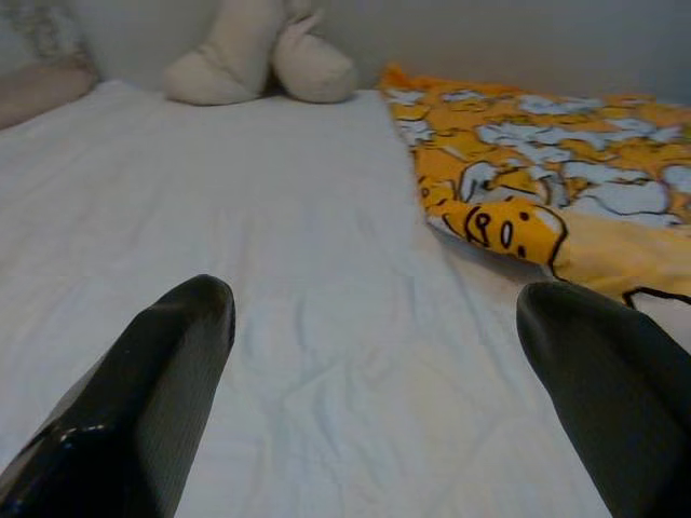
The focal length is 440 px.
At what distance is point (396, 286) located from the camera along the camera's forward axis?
1.459ft

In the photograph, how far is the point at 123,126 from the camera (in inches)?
35.29

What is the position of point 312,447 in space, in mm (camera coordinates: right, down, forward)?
(-23, 128, 295)

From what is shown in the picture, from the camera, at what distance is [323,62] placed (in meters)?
1.042

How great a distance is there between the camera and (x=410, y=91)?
3.752 feet

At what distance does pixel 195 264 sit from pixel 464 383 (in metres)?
0.304

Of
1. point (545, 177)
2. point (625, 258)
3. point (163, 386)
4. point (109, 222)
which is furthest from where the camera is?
point (545, 177)

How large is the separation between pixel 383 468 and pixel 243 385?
0.123 metres

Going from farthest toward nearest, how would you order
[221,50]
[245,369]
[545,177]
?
[221,50] → [545,177] → [245,369]

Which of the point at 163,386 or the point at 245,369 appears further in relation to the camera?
the point at 245,369

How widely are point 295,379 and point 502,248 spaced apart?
0.249m

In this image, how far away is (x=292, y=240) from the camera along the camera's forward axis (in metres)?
0.522

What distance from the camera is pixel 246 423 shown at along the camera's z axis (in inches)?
12.18

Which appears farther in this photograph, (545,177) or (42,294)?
(545,177)

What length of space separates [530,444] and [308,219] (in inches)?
14.44

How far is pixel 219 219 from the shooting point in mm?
564

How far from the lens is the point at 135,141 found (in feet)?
2.710

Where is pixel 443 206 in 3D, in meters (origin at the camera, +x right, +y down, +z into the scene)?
(0.120, -0.064, 0.538)

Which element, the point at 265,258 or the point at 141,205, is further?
the point at 141,205

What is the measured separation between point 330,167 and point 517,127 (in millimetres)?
427

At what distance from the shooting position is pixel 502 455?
0.952 ft

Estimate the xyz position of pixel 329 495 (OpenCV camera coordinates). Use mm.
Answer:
(-10, 147, 269)

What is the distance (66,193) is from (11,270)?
7.91 inches
